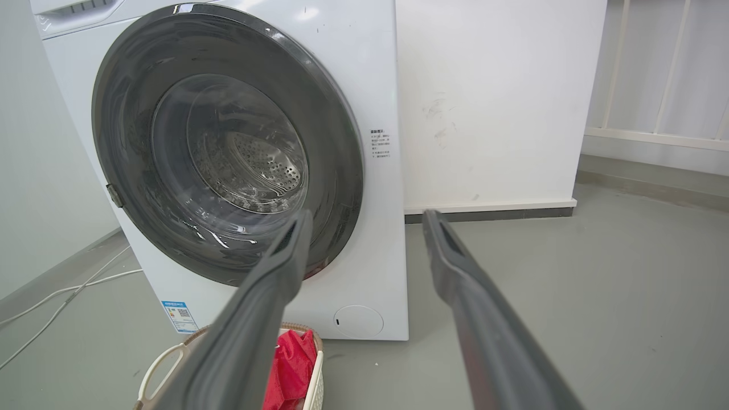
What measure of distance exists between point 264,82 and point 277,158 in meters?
0.164

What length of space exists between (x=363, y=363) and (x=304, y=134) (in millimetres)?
534

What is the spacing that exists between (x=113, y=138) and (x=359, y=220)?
0.452 meters

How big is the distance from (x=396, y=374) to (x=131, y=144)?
0.697 m

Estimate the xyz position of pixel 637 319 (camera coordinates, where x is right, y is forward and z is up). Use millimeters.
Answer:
(675, 654, -286)

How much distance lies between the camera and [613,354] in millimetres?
589

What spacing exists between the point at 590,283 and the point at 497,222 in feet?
1.276

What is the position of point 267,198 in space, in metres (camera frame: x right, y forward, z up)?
(-0.197, 0.586, 0.010)

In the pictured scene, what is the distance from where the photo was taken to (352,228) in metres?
0.466

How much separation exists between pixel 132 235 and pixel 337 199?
49.1 cm

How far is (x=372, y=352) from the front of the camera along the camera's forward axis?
0.671 m

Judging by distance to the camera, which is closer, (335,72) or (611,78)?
(335,72)

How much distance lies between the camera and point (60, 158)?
1055mm

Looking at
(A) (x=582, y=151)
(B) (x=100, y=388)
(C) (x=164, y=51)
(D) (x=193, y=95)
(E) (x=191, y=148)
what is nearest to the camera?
(C) (x=164, y=51)

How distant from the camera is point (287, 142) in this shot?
0.516m

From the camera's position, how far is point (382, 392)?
0.586 metres

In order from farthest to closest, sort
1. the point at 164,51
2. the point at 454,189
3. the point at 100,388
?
the point at 454,189
the point at 100,388
the point at 164,51

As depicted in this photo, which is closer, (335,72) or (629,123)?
(335,72)

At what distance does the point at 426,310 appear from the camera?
77.0 centimetres

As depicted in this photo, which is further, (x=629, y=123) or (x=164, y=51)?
(x=629, y=123)

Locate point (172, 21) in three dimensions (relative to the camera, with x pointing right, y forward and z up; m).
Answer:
(-0.255, 0.368, 0.245)

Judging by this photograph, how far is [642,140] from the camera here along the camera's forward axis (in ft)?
4.017

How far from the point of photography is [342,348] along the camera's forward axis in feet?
2.261
